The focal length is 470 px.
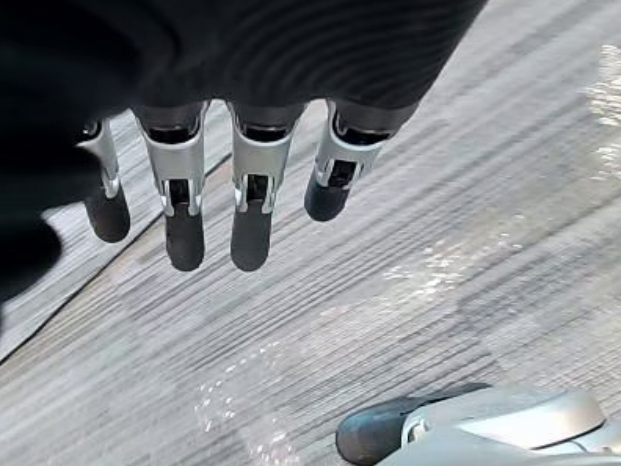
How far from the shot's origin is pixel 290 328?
1.928ft

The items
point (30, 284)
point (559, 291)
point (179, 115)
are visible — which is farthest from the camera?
point (559, 291)

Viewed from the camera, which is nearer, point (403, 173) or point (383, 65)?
point (383, 65)

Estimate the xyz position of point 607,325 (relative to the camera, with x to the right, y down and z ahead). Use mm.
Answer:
(306, 100, 556)

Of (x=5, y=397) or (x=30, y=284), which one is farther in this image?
(x=5, y=397)

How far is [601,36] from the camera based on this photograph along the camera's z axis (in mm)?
639

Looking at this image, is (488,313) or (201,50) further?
(488,313)

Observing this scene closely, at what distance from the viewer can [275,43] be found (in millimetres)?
66

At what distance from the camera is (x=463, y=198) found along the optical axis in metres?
0.608

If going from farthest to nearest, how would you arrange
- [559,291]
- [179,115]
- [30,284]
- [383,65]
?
[559,291], [179,115], [383,65], [30,284]

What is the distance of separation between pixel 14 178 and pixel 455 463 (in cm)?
13.6

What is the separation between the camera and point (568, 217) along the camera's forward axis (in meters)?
0.590

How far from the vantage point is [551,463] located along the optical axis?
12.9 cm

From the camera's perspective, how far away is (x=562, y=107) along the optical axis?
62.4 cm

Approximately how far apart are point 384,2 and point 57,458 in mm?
716

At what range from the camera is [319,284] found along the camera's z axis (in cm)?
59.9

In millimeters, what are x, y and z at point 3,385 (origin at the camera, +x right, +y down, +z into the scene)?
(-454, 225, 624)

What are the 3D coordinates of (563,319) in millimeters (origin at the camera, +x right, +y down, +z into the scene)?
(266, 95, 561)

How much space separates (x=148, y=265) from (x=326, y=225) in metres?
0.250

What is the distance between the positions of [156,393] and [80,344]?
0.453 feet

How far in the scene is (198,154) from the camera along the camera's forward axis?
0.133 metres

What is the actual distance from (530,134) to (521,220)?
105 mm

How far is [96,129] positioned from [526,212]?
1.827 ft
